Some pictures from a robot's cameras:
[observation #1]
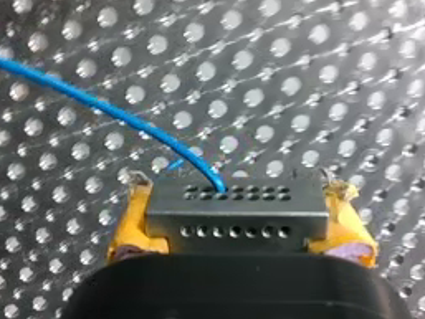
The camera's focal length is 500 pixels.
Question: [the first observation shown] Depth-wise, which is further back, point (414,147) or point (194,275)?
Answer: point (414,147)

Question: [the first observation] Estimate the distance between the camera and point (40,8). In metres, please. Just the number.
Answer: 0.273

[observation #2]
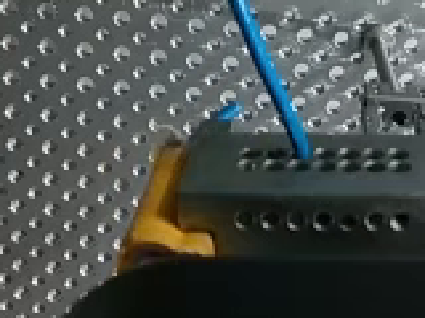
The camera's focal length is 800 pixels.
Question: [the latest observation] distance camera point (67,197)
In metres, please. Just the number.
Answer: 0.516

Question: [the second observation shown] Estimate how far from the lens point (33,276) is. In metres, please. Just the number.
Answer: 0.540

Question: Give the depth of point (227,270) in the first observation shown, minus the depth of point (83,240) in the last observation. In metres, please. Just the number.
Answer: -0.439

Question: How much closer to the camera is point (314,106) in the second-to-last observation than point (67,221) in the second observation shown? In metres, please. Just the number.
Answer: 0.235

